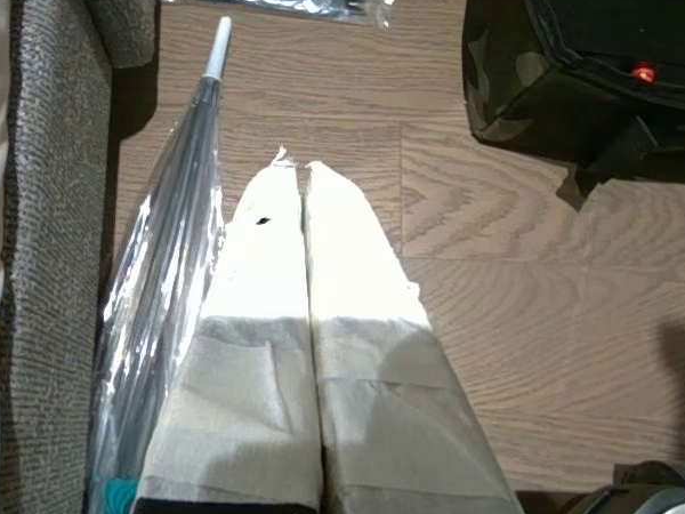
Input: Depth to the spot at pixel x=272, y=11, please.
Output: That's 74.0 cm.
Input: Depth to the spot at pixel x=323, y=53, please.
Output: That's 74.0 cm.
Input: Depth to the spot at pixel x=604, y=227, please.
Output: That's 74.3 cm.
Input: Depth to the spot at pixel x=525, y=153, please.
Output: That's 74.6 cm.
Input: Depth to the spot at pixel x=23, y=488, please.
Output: That's 36.7 cm.
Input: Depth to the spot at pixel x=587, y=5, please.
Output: That's 61.4 cm.
